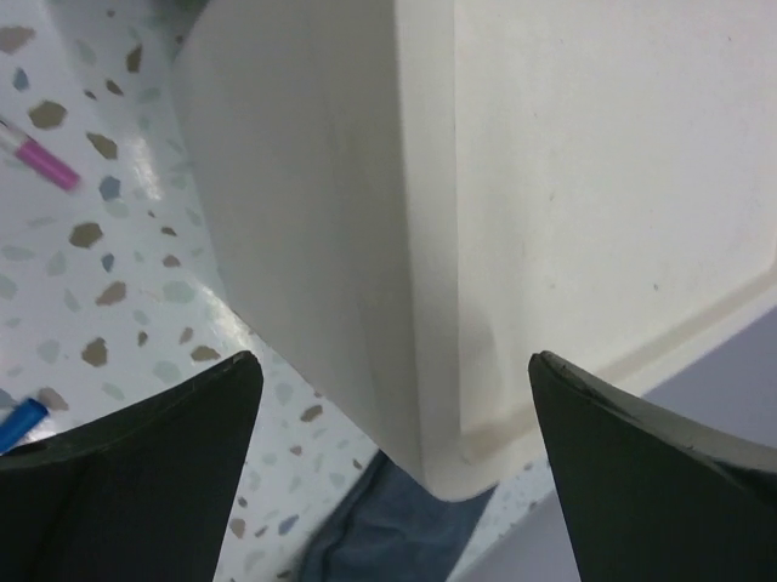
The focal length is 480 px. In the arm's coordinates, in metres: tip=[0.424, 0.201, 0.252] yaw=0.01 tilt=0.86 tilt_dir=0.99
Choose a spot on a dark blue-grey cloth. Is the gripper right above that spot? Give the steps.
Dark blue-grey cloth: pixel (392, 532)
Spot straight below the gripper: (393, 355)
Offset right in the image ~ 0.137 m
Offset up in the image ~ -0.262 m
Image right, in the arm's axes = (cos(yaw), sin(yaw)) = (cos(0.01), sin(0.01)) = (1.000, 0.010)
Image up, in the arm's axes = (-sin(yaw), cos(yaw)) = (-0.010, 1.000)
Move = offset right * image right + offset up * image up = 0.137 * (1.000, 0.010) + (-0.262) * (-0.010, 1.000) = (0.140, -0.261) m
Target = tip + move = (0.424, 0.201) + (0.140, -0.261) = (0.564, -0.060) m
Distance to move = sqrt(0.140**2 + (-0.261)**2) = 0.296 m
Lined up (within 0.02 m)? 0.296 >= 0.02, so no
